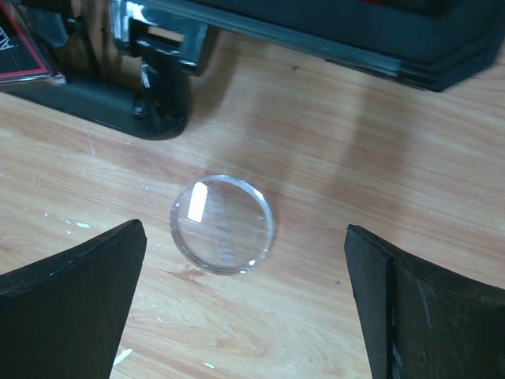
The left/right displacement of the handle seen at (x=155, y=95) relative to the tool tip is 36 mm to the left.
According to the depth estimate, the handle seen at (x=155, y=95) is 141 mm from the camera.
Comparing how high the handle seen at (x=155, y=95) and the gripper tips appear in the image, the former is higher.
